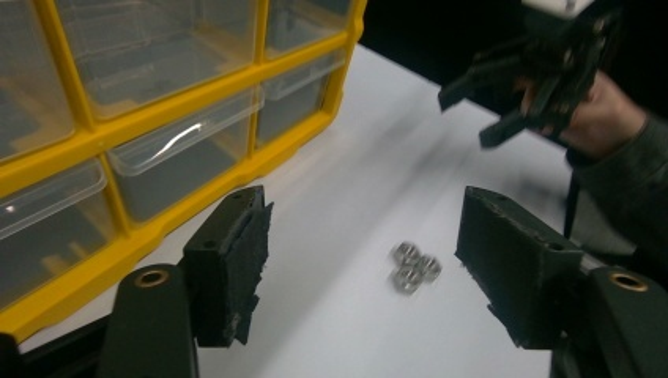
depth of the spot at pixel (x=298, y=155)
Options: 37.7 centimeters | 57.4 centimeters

37.7 centimeters

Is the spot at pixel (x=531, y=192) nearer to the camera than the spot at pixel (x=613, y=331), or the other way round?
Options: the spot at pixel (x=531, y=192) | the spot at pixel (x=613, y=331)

the spot at pixel (x=613, y=331)

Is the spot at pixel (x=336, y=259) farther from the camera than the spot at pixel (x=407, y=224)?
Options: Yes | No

No

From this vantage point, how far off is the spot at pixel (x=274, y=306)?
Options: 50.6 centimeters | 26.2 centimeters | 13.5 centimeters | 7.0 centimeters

26.2 centimeters

